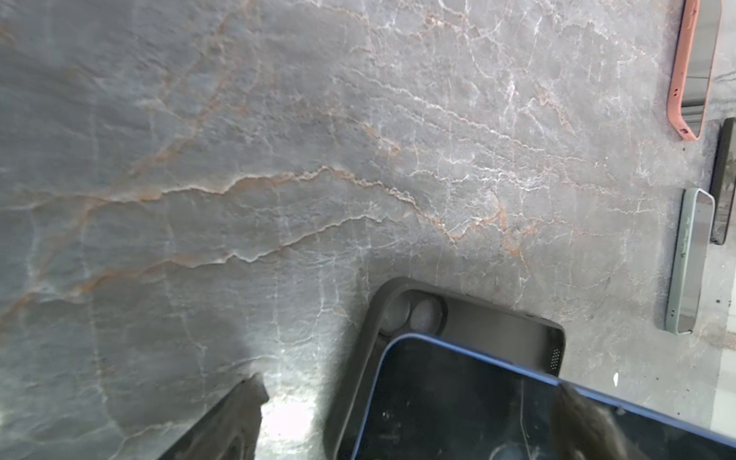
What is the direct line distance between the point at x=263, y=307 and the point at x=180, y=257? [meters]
approximately 0.029 meters
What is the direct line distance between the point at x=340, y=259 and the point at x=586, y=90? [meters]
approximately 0.198 meters
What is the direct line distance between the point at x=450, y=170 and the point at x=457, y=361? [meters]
approximately 0.076 meters
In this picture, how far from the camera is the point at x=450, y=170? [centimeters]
approximately 14.6 centimeters
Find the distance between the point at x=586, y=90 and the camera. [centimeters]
approximately 19.6 centimeters
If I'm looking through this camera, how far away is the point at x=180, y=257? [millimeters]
approximately 101 millimeters
